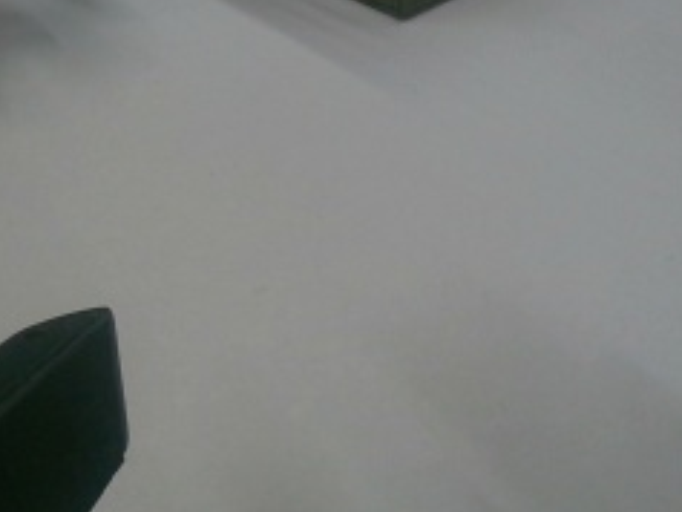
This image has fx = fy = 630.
Question: The surface at (90, 67) to the surface at (300, 499), how far? Reply in plain English.
Answer: Roughly 10.2 in.

Question: The surface at (424, 312) to the surface at (502, 409), how far? Reply in plain English.
Answer: Roughly 1.5 in.

Question: The surface at (646, 312) to the surface at (467, 314), how far? Reply in plain English.
Answer: Roughly 1.9 in.

Question: the surface at (424, 312) vs the surface at (300, 499), which is further away
Reply in plain English.
Answer: It's the surface at (424, 312).

Question: Check whether the distance from the camera to the surface at (502, 409) exceeds 8 in. (Y/N)
Answer: N.

Question: How far back from the lens is the surface at (467, 314)? Reply in plain English.
Answer: Around 6.8 in.

Question: Which is closest to the camera between the surface at (90, 67) and the surface at (646, 312)? Reply in plain English.
Answer: I'd say the surface at (646, 312).

Question: Depth of the surface at (130, 283) from the viewer? Reply in plain English.
Answer: About 7.9 in from the camera.

